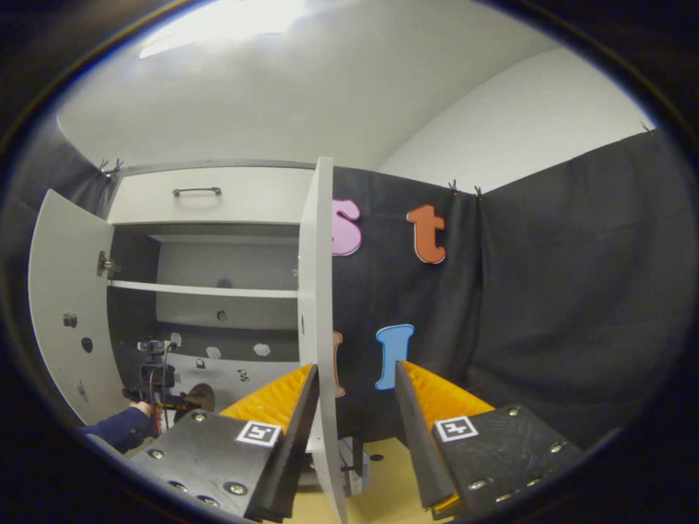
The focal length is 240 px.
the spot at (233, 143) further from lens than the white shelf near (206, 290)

yes

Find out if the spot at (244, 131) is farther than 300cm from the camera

no

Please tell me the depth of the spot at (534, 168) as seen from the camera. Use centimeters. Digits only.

83.6

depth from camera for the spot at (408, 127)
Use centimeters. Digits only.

185.4

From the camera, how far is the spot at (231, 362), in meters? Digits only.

0.593

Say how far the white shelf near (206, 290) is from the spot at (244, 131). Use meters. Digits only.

2.066

